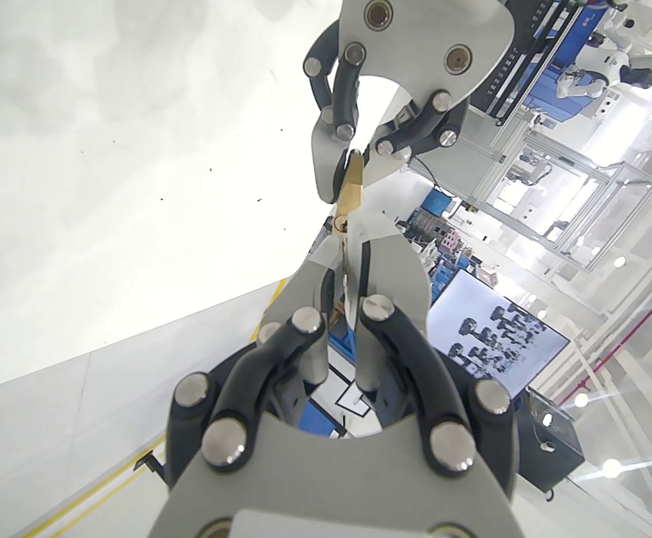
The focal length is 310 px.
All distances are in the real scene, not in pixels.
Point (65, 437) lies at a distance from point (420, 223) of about 5.04 m.
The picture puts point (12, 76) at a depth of 0.15 m.
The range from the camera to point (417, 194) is 5.01 m.
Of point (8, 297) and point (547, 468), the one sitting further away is point (547, 468).
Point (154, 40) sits 0.19 m from the camera.
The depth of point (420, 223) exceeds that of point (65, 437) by 3.63 m.
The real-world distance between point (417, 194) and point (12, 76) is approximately 5.28 m.
